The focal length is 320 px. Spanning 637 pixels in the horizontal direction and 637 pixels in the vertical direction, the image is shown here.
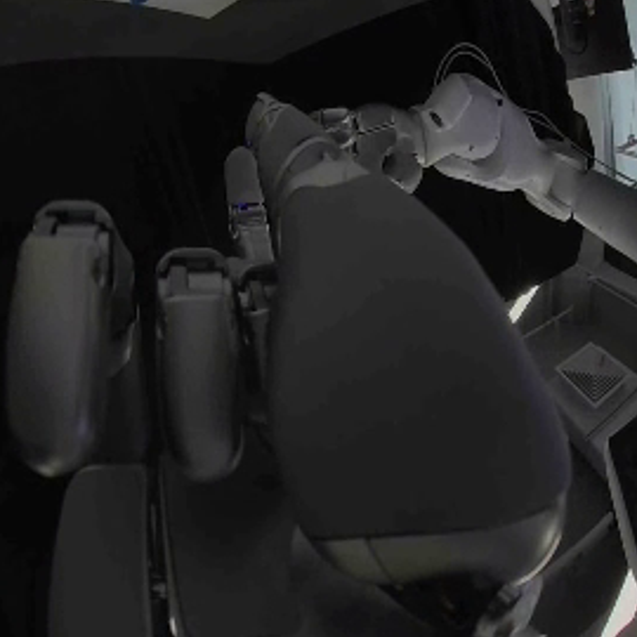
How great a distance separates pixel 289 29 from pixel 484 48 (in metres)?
0.95

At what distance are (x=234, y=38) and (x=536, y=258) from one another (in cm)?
148.2

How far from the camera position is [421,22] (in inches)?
33.69

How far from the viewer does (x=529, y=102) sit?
1.04 m

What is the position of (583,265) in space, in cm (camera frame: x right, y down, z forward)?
(254.0, -25.8, 240.1)

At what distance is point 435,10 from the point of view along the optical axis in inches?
33.37

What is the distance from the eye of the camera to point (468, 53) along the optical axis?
0.92 meters

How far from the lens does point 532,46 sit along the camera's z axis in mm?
954

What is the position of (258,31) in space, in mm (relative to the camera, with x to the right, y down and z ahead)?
(-105, -382, 432)

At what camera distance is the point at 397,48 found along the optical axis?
0.88 metres

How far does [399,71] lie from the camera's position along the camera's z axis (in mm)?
904

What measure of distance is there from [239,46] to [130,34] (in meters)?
0.27

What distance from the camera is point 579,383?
7.128 ft

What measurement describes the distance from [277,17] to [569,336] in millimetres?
3342

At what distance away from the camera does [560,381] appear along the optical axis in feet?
7.53

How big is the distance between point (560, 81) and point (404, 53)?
84.9 cm

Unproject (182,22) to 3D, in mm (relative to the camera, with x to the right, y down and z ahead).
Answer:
(-169, -277, 286)

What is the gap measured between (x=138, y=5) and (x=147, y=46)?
0.12 meters
